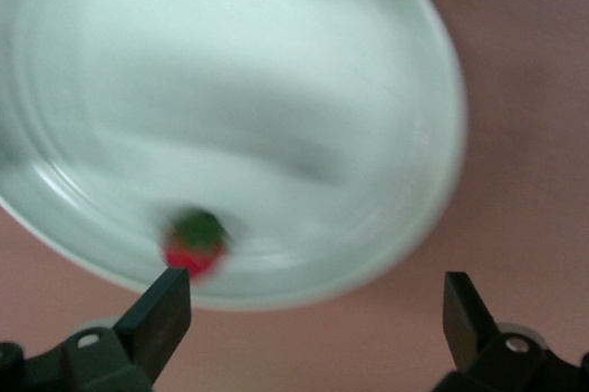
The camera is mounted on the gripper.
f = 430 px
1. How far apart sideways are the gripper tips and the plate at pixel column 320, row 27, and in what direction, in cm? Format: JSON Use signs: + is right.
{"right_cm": 0.1}
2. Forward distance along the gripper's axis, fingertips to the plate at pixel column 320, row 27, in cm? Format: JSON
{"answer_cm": 1.3}
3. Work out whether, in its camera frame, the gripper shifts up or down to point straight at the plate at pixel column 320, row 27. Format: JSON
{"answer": "up"}
